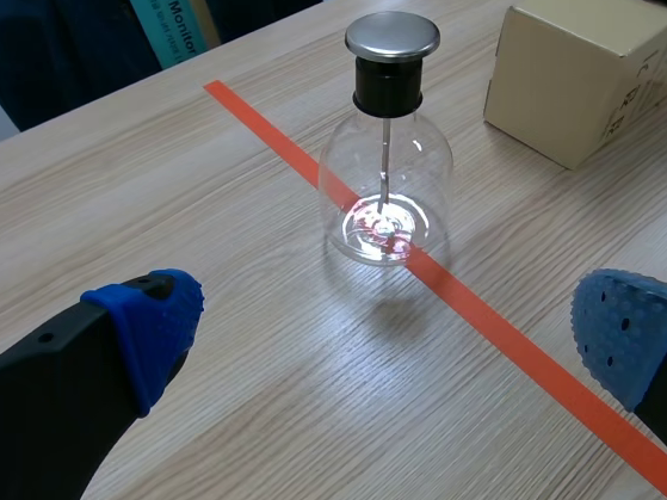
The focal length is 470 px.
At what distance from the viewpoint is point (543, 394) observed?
270 millimetres

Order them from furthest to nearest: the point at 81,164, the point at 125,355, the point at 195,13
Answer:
the point at 195,13 → the point at 81,164 → the point at 125,355

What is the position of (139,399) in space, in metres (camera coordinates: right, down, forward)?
(-0.038, 0.029, 0.092)

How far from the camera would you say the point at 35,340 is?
0.240 feet

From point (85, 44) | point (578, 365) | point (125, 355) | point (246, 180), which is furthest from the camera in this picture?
point (85, 44)

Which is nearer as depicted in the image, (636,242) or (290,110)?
(636,242)

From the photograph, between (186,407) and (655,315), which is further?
(186,407)

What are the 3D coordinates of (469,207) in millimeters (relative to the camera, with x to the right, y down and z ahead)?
(108, -34, 369)

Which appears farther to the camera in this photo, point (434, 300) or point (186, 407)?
point (434, 300)

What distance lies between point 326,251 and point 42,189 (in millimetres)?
270

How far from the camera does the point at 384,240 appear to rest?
31.9 centimetres

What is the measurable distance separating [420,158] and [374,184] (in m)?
0.032

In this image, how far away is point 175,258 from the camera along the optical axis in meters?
0.362

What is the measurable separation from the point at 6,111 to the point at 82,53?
12.0cm

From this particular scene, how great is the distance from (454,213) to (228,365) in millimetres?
202

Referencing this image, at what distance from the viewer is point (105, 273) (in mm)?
359

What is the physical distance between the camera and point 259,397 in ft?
0.939

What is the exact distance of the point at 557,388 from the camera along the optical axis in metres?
0.271

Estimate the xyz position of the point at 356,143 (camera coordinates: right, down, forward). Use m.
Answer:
(0.014, -0.064, 0.287)

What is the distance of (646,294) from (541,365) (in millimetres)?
221

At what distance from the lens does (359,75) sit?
25.6 cm

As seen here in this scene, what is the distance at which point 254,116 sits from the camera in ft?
1.527

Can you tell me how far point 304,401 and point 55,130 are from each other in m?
0.389
